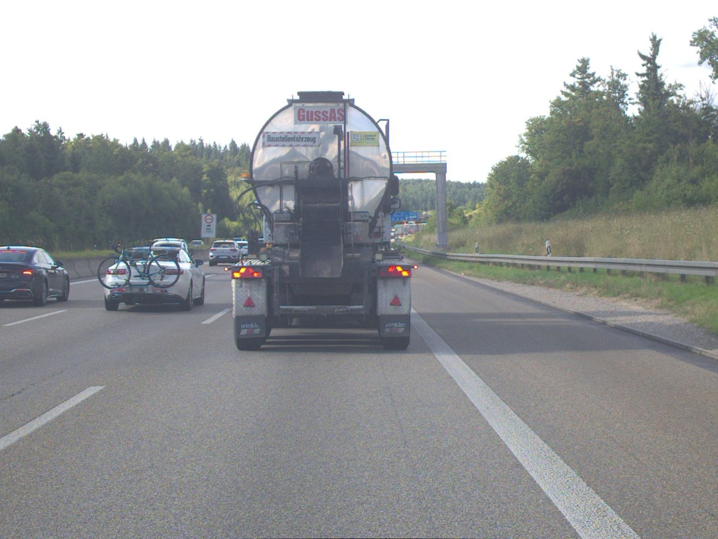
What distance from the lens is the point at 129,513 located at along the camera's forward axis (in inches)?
341

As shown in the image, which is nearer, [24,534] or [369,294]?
[24,534]

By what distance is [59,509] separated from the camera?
878cm

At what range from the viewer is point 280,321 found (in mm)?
21168

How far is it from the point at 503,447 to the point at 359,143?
406 inches

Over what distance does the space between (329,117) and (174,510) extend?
42.5ft

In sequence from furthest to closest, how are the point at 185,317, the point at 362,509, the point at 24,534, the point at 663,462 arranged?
1. the point at 185,317
2. the point at 663,462
3. the point at 362,509
4. the point at 24,534

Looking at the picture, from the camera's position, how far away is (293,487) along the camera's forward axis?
31.3 ft

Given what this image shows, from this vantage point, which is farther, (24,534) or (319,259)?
(319,259)

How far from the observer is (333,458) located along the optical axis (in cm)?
1088

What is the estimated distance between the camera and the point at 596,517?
28.0ft

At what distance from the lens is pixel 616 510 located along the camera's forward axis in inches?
344

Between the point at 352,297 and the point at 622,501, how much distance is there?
38.7 ft

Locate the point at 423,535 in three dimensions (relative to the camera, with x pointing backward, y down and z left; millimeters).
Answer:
(-8075, 1386, -338)

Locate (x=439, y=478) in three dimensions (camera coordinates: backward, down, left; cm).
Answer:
(-996, 134, -52)

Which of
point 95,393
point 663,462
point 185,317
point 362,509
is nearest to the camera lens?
point 362,509

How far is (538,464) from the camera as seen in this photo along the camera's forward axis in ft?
34.8

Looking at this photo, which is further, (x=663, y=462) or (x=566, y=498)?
(x=663, y=462)

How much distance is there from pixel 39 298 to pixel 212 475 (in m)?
25.2

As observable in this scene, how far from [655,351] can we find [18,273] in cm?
1734

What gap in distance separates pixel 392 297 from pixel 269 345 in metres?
1.79

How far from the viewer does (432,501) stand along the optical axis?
9014 mm

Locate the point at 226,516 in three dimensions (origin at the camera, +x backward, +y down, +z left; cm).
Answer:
(-841, 134, 72)
